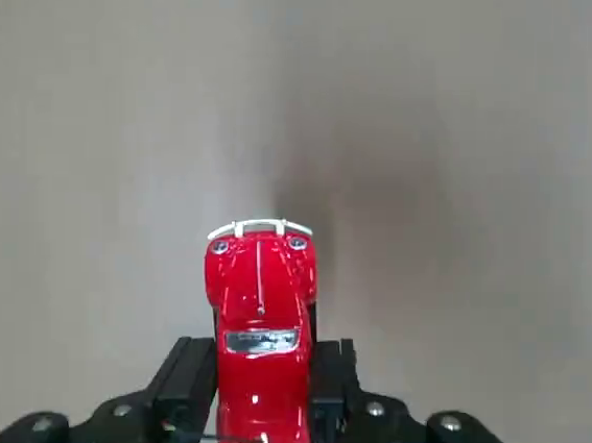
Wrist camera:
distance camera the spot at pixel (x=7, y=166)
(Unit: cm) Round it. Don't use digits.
Thirty-one centimetres.

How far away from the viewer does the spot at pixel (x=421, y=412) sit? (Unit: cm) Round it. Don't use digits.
Thirty-two centimetres.

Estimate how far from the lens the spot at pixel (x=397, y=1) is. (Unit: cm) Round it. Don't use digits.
Twenty-nine centimetres.

